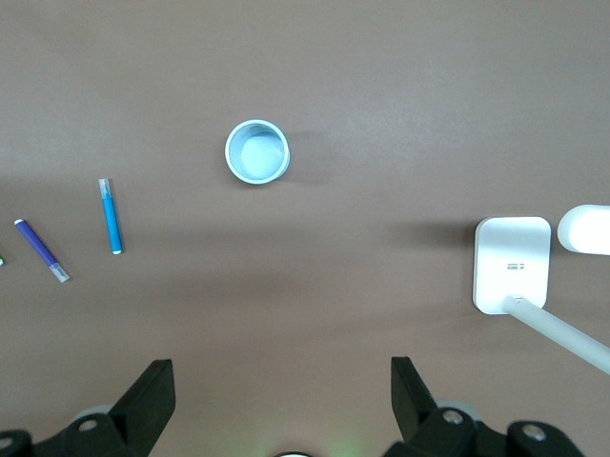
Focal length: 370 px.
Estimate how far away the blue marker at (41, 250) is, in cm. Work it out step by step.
True size ≈ 13.1 cm
Opposite edges: (17, 220), (66, 280)
Apparent size = √((66 - 17)² + (280 - 220)²) = 77 px
Distance = focal length × true size / apparent size = 370 × 13.1 / 77 = 62.9 cm
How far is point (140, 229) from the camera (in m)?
0.646
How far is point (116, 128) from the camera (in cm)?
61.7
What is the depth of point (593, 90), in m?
0.583
